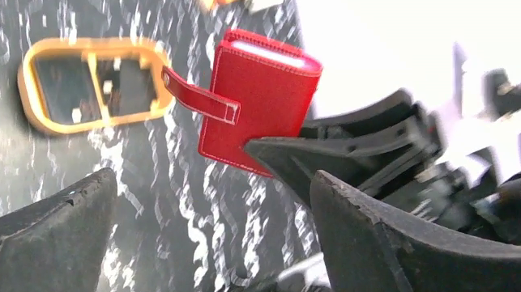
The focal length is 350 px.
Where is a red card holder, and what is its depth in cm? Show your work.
Position in the image: (254, 104)
Opposite edges: (212, 158), (255, 33)
Apparent span = √((255 − 212)² + (158 − 33)²) = 132 px
True span ≈ 10.3 cm
Distance from the camera = focal length × true span / apparent span = 350 × 10.3 / 132 = 27.3 cm
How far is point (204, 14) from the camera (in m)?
0.61
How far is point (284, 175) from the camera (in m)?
0.28
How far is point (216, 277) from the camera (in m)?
0.54
